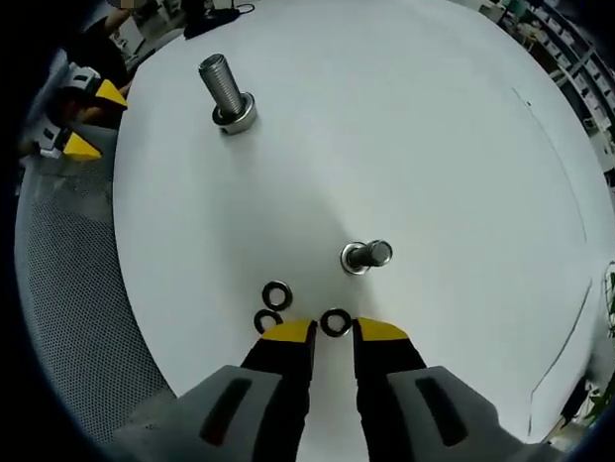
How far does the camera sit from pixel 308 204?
13.6 cm

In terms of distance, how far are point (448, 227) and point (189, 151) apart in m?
0.22

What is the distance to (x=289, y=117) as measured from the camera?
15.0 centimetres

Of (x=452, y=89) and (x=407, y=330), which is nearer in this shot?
(x=407, y=330)

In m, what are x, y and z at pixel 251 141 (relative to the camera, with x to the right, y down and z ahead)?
(-0.045, -0.070, 0.149)

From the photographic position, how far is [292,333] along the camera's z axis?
9.3 cm

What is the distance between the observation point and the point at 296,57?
0.17 meters

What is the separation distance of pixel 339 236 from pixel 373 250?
61mm

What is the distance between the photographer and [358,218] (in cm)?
13.2

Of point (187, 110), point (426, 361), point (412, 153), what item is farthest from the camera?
point (187, 110)

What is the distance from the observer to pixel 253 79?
0.536ft

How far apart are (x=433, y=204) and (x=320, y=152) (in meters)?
0.09

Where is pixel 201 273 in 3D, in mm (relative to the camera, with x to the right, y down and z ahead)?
(-77, 30, 135)

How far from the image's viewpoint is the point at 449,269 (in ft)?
0.40

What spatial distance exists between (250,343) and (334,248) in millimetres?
87

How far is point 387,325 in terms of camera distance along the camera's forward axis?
0.307 ft

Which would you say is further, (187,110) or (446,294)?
(187,110)

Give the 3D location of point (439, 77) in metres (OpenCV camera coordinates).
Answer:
(0.143, -0.172, 0.151)

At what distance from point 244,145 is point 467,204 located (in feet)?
0.60

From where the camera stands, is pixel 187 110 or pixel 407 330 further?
pixel 187 110

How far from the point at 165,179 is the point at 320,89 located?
15.8cm

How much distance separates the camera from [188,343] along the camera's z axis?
0.415 ft

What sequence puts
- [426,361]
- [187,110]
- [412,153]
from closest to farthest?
[426,361]
[412,153]
[187,110]
